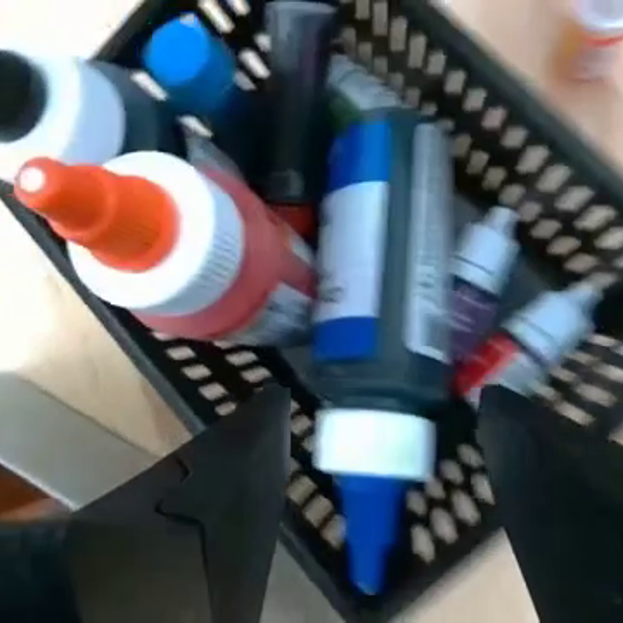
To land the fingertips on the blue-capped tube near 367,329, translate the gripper 0.3 centimeters to the left, 0.9 centimeters up and 2.2 centimeters forward.
